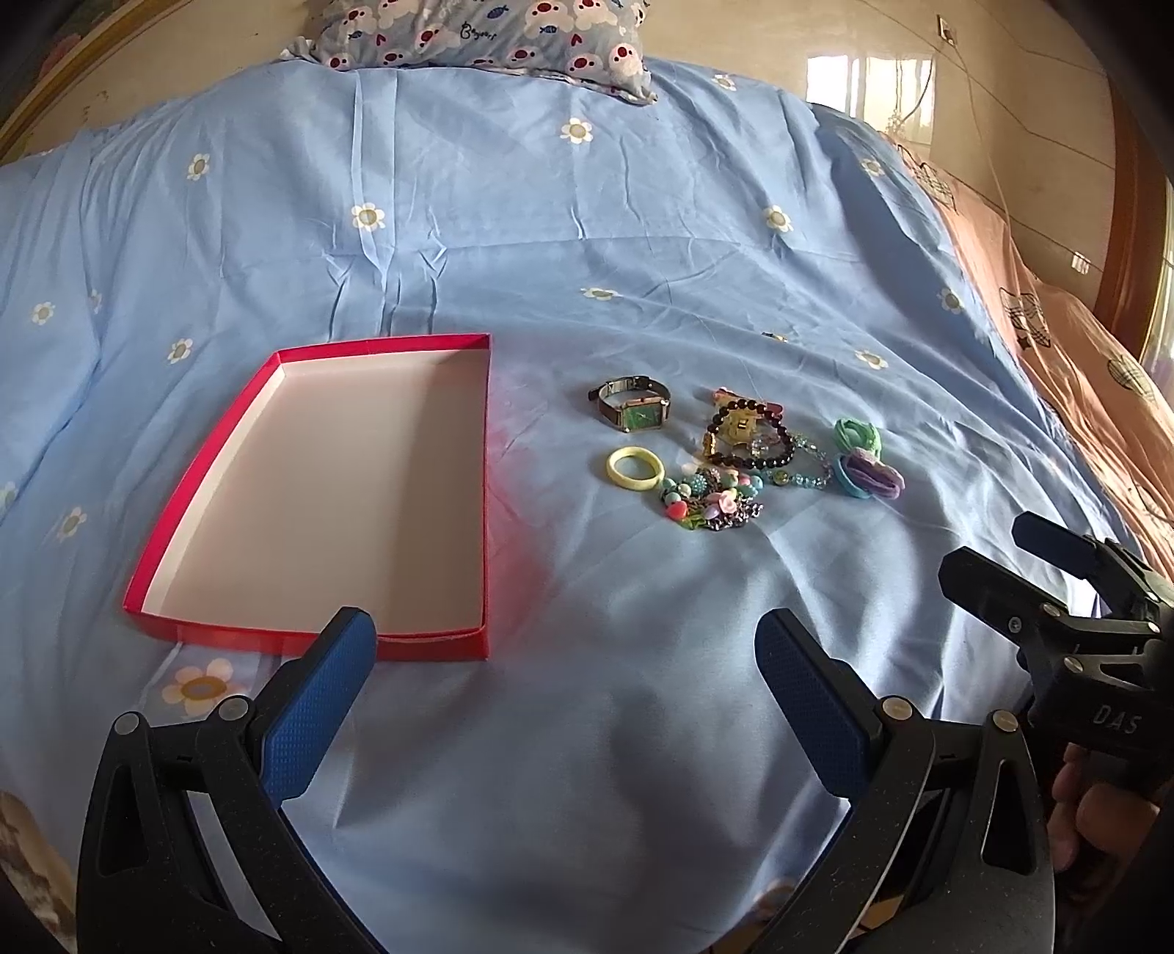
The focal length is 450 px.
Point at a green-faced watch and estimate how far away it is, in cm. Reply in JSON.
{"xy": [646, 412], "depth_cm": 32.0}
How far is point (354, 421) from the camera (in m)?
0.32
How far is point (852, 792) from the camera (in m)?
0.05
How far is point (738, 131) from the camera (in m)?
0.53
